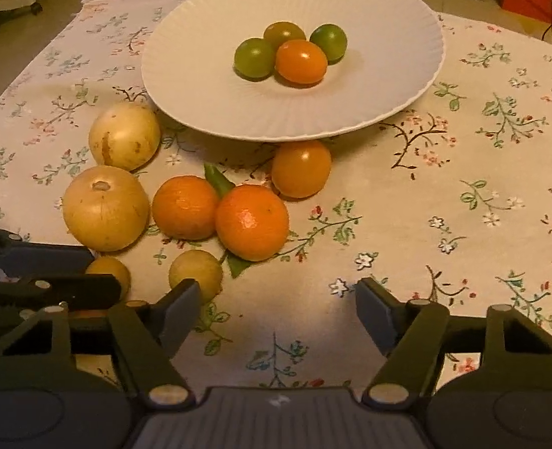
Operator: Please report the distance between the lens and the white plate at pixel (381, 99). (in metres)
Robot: Its depth is about 0.197 metres.
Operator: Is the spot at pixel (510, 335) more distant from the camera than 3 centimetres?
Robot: yes
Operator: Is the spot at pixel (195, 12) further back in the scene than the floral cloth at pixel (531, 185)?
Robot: yes
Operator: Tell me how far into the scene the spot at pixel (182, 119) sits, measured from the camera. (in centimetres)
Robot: 19.5 centimetres.
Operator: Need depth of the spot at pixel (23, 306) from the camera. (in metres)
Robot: 0.119 metres.
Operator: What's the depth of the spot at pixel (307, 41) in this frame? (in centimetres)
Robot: About 23.1 centimetres.
